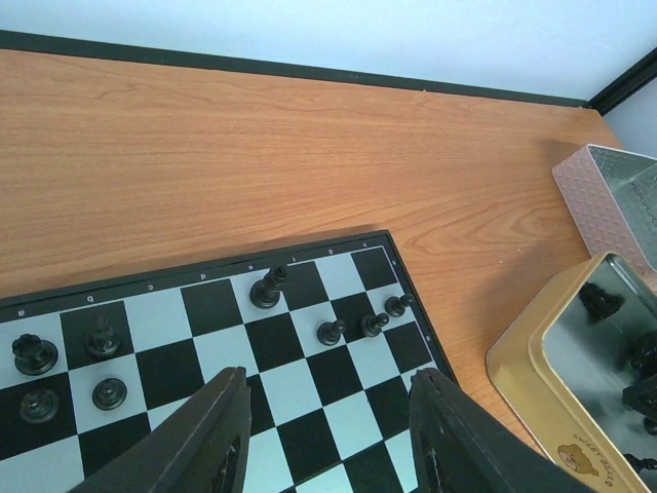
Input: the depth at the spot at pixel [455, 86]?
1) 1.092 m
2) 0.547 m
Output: 2) 0.547 m
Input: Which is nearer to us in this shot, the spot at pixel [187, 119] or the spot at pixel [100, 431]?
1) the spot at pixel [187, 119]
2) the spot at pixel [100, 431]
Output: 2) the spot at pixel [100, 431]
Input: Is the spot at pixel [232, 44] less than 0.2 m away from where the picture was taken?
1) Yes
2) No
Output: 2) No
